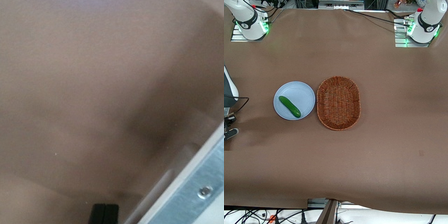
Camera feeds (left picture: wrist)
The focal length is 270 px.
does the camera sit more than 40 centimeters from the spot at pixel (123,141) no
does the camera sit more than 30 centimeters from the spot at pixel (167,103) no
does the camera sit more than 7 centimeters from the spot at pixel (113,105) yes
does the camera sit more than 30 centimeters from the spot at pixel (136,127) no
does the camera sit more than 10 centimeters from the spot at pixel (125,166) yes
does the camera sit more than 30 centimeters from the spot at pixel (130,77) no
